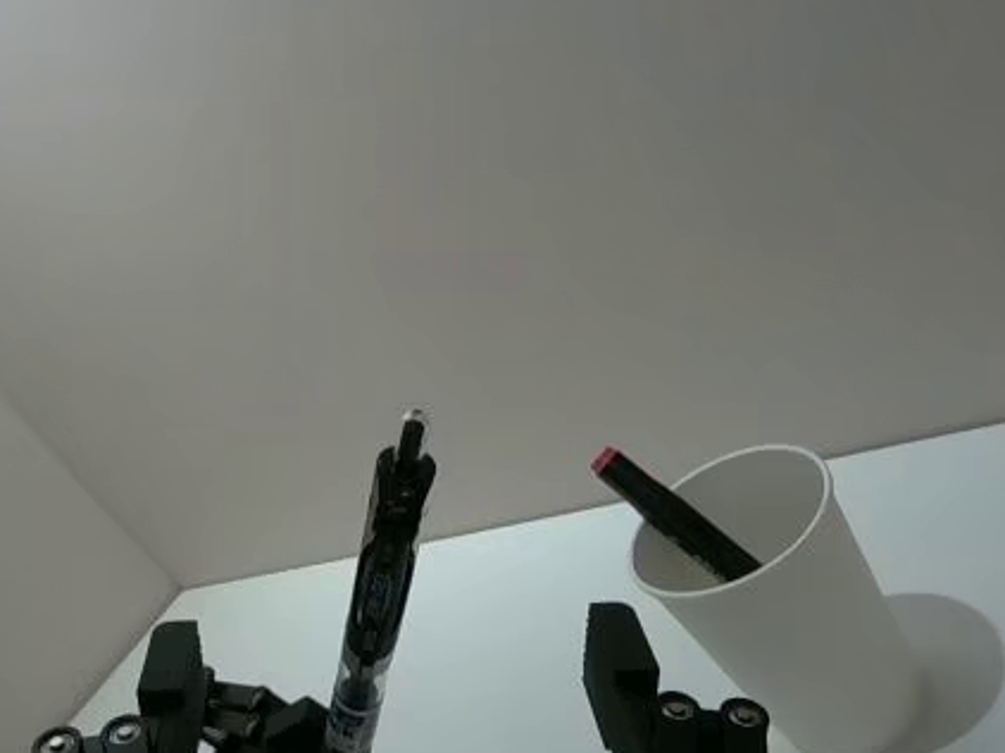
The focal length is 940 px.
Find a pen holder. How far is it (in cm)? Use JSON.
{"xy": [801, 632], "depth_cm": 35.2}
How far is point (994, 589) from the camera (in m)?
0.423
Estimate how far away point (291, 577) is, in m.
0.891
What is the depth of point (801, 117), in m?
0.455
